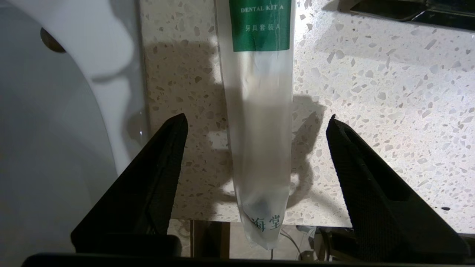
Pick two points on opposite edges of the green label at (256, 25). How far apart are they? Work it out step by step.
True size: about 2.6 cm
Edges: (232, 25), (290, 25)
Size in the image = 290 - 232 = 58 px
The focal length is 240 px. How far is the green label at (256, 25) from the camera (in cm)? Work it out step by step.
Depth = focal length * true size / size in the image = 240 * 2.6 / 58 = 10.8 cm
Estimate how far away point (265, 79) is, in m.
0.120
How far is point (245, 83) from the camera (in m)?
0.122
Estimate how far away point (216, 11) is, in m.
0.115
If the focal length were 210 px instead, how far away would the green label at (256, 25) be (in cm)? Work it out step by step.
Depth = focal length * true size / size in the image = 210 * 2.6 / 58 = 9.4 cm
